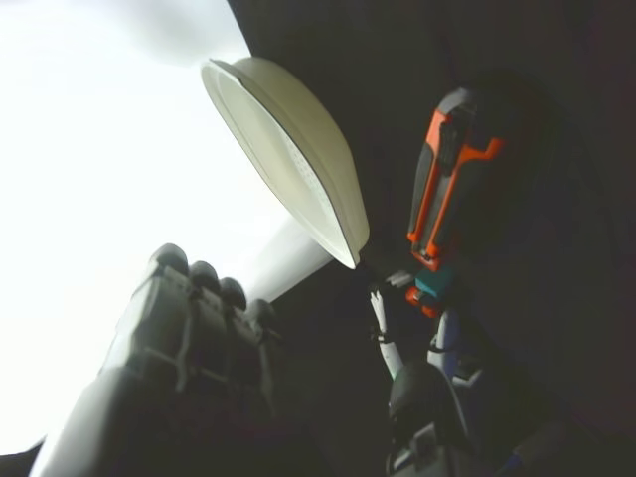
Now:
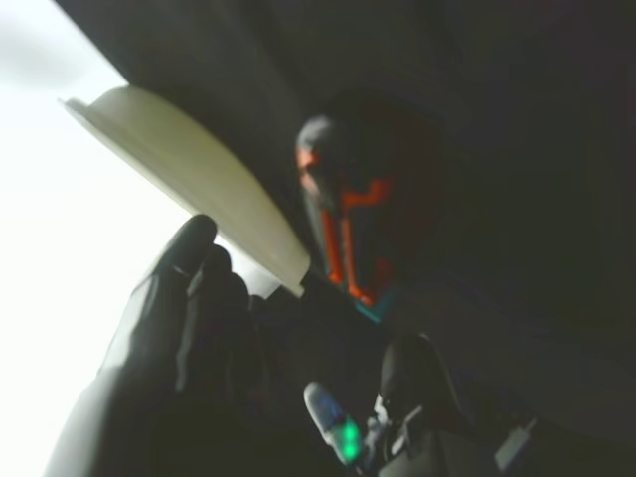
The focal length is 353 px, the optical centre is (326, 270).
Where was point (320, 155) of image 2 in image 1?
[454, 116]
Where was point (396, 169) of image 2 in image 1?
[512, 133]
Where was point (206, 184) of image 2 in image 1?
[314, 142]
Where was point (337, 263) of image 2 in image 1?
[422, 221]
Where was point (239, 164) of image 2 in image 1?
[339, 133]
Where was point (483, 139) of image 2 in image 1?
[588, 116]
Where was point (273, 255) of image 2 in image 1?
[348, 220]
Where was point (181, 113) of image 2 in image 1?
[299, 81]
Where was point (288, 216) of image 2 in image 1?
[364, 189]
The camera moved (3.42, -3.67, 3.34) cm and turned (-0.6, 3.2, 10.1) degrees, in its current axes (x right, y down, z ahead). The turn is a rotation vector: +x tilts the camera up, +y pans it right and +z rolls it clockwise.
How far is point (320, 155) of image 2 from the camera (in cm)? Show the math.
Same point in image 1: (454, 116)
Lens distortion: small
Corrected for the turn = (454, 116) rotated by (0.6, -3.2, -10.1) degrees = (404, 96)
Disparity in x = 404 - 320 = 84 px
Pixels from centre = 404 - 326 = 78 px
Depth = (focal length * move right - pixels from centre * move ahead) / disparity = (353 * 3.42 - 78 * 3.34) / 84 = (1207.26 - 260.52) / 84 = 946.74 / 84 = 11.3 cm
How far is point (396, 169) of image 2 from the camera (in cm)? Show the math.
Same point in image 1: (512, 133)
Lens distortion: too large to triangulate
Estimated depth ~ 10.0 cm
